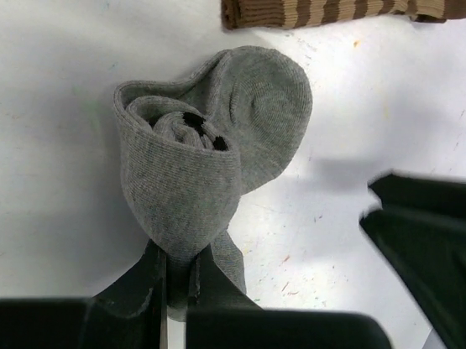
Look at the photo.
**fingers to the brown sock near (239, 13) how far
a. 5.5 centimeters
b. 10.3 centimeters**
b.

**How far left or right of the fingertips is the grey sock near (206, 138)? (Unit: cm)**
Right by 0.8 centimeters

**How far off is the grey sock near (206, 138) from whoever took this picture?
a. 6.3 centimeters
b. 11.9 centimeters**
b.

